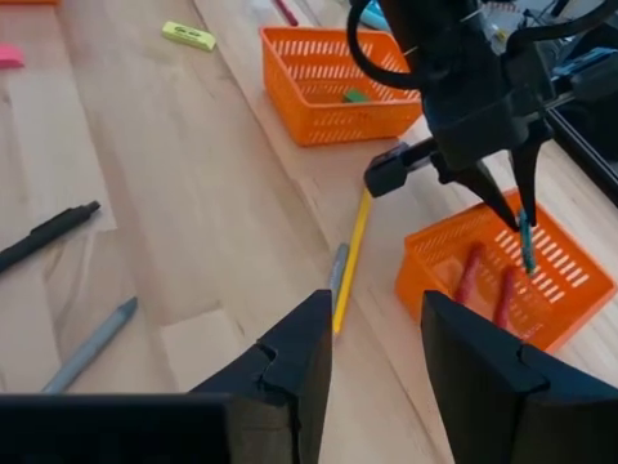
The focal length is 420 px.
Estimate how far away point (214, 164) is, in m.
0.342
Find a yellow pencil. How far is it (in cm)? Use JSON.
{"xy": [363, 212], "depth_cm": 35.9}
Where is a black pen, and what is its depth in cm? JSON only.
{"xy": [71, 218], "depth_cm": 27.0}
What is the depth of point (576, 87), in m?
0.257
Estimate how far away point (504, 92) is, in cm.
24.2
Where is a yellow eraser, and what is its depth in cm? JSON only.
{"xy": [178, 32], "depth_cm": 41.7}
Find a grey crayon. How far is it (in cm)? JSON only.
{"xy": [117, 320], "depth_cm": 24.3}
